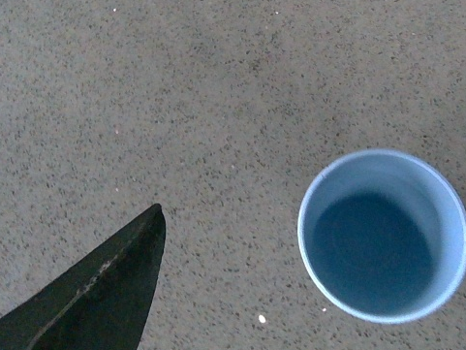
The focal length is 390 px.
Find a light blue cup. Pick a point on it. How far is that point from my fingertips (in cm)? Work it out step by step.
Where the fingertips would meet: at (319, 219), depth ≈ 10.2 cm
Light blue cup: at (386, 234), depth ≈ 27.0 cm
Ahead = object depth − fingertip depth = 27.0 − 10.2 = 16.8 cm
Right of the fingertips ≈ 6.1 cm
Down from the fingertips ≈ 4.6 cm
Distance = √(ahead² + right² + down²) = √(16.8² + 6.1² + 4.6²) = 18.5 cm
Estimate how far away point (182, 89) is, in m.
0.330
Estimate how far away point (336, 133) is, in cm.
30.1
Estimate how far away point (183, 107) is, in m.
0.324
